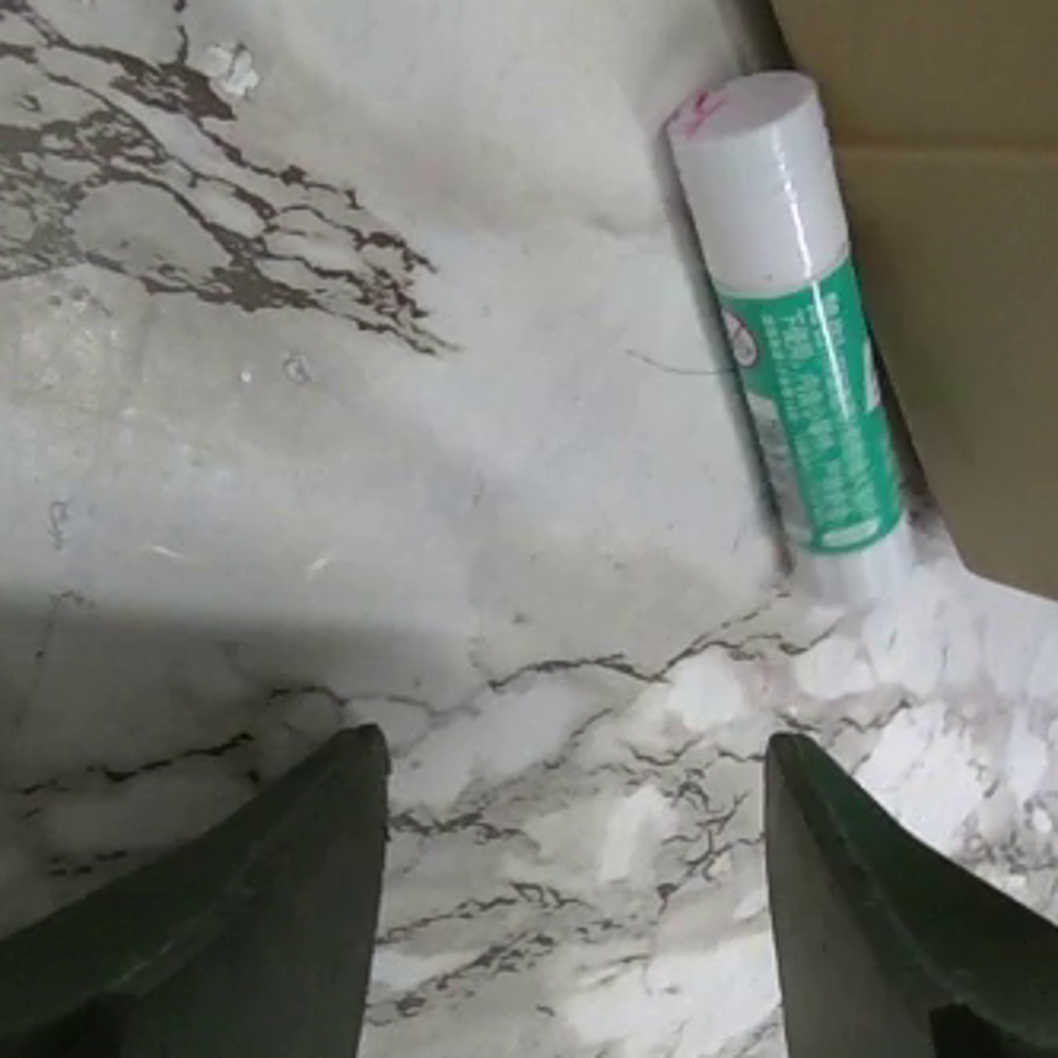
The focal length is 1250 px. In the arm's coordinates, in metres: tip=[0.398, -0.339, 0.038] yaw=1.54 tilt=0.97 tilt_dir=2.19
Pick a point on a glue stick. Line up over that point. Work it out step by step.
Glue stick: at (751, 141)
Where the gripper would land: (451, 707)
Error right in the picture ≈ 0.040 m
Error up in the picture ≈ 0.069 m
Picture right, in the arm's axes = (cos(yaw), sin(yaw)) = (cos(1.54), sin(1.54)) = (0.031, 1.000)
Picture up, in the arm's axes = (-sin(yaw), cos(yaw)) = (-1.000, 0.031)
Move = error right * picture right + error up * picture up = 0.040 * (0.031, 1.000) + 0.069 * (-1.000, 0.031) = (-0.068, 0.042) m
Target = tip + move = (0.398, -0.339) + (-0.068, 0.042) = (0.330, -0.297) m
Distance to move = sqrt((-0.068)^2 + 0.042^2) = 0.080 m
Already lined up (within 0.02 m)? 0.080 >= 0.02, so no
